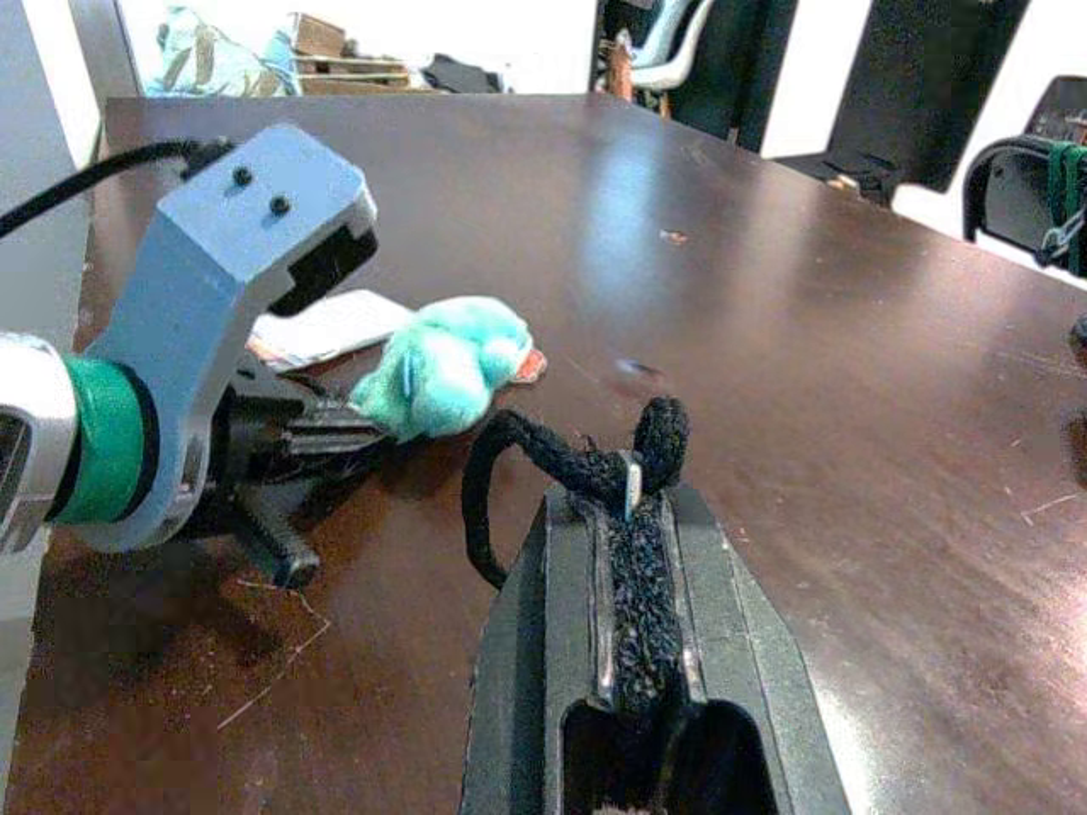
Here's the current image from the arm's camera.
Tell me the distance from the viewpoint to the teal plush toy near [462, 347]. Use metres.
Approx. 0.295 metres
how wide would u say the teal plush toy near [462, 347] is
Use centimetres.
Approx. 5.1 centimetres
